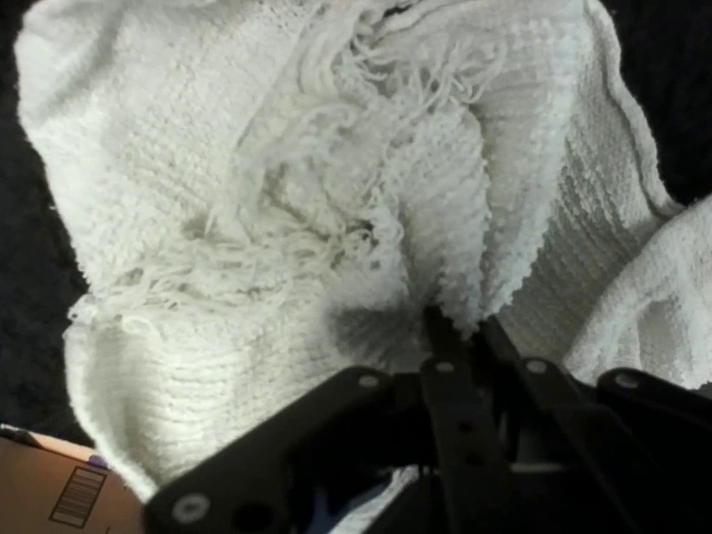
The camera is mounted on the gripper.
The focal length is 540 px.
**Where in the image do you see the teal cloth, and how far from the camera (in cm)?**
teal cloth not found

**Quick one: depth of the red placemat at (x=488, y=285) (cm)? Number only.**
not visible

